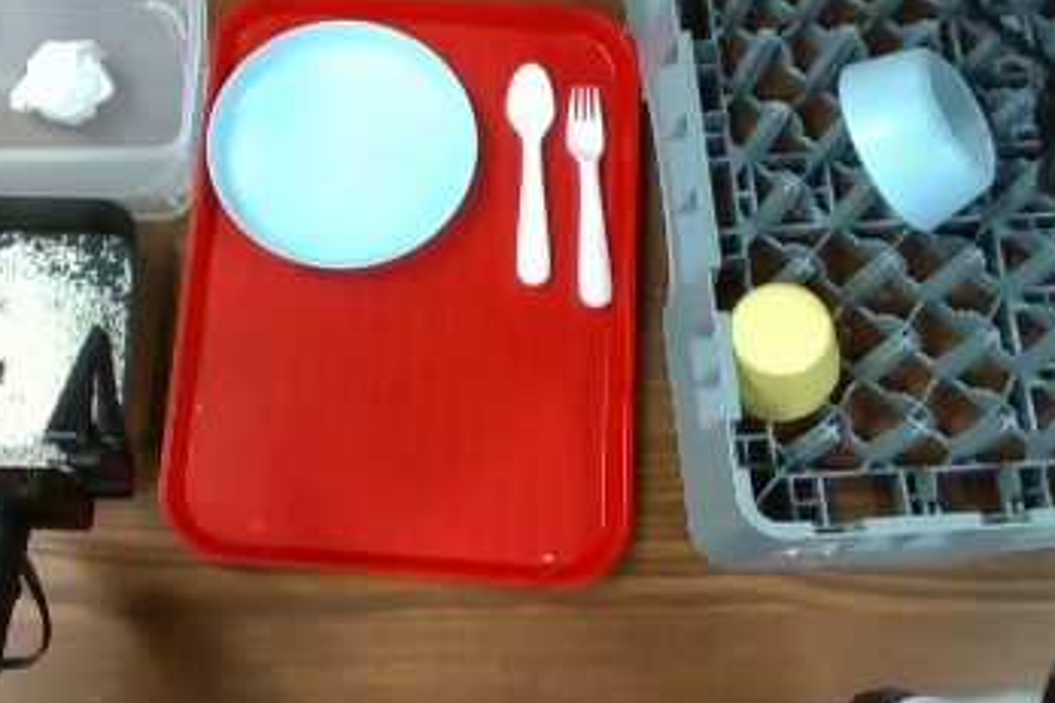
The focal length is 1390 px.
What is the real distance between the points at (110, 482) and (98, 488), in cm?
1.6
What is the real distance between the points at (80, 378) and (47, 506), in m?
0.066
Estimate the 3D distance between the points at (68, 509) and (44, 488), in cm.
2.8
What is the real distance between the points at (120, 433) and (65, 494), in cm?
4.2
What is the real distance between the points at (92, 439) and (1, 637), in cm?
10.6
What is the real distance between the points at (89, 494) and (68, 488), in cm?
1.2
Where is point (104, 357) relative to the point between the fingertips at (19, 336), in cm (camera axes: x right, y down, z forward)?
4.9, 1.1, -1.8
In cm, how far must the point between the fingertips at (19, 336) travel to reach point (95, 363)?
5.9
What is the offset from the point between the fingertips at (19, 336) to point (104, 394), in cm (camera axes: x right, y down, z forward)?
5.0, 3.0, -1.9
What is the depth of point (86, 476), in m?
0.702
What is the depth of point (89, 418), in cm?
68.3
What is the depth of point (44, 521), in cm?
71.3
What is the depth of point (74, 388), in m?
0.700
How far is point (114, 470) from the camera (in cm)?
70.0
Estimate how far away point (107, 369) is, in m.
0.732
